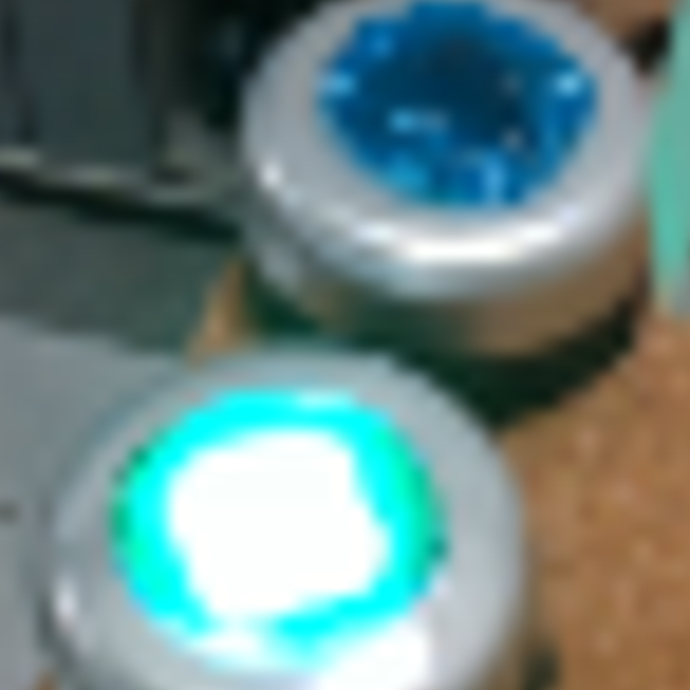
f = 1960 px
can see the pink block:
no
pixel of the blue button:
column 438, row 121
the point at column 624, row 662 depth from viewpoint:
11 inches
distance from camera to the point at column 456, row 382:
13 inches
